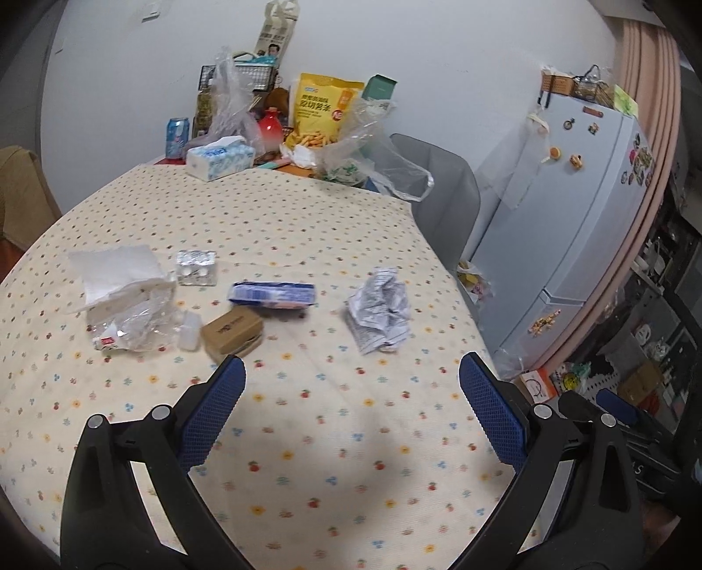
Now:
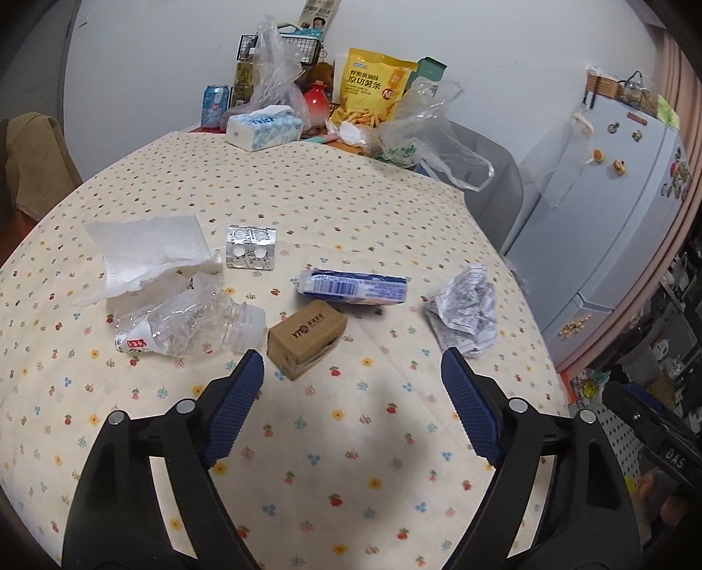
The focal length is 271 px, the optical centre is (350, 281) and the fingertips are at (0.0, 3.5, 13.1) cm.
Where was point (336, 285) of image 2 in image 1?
[252, 292]
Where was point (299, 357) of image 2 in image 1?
[222, 348]
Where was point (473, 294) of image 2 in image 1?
[377, 294]
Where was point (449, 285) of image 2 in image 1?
[362, 288]
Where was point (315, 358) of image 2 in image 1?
[238, 351]
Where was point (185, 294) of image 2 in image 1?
[143, 304]
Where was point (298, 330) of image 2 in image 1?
[222, 328]
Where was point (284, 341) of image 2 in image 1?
[212, 337]
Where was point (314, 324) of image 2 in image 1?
[235, 323]
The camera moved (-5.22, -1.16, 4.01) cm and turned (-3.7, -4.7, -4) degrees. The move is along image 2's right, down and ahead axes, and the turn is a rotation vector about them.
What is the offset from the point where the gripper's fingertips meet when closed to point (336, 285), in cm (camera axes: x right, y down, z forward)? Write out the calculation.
Same point in image 1: (252, 292)
Lens distortion: too large to triangulate
Depth by eye ≈ 17.2 cm
Right of the camera = (x − centre x) × depth / focal length = (336 − 350) × 17.2 / 271 = -0.9 cm
Down from the camera = (y − centre y) × depth / focal length = (285 − 281) × 17.2 / 271 = 0.3 cm
From the fingertips = (right, down, depth) − fingertips = (-0.9, 0.3, 17.2) − (0.0, 3.5, 13.1) = (-0.9, -3.2, 4.1) cm
Between the fingers? no
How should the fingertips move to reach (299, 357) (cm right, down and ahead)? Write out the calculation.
Same point in image 1: (222, 348)
Lens distortion: too large to triangulate
Depth by eye ≈ 14.6 cm
Right of the camera ≈ -2.9 cm
Down from the camera ≈ 4.3 cm
From the fingertips = (right, down, depth) − fingertips = (-2.9, 4.3, 14.6) − (0.0, 3.5, 13.1) = (-2.9, 0.8, 1.5) cm
Between the fingers? maybe
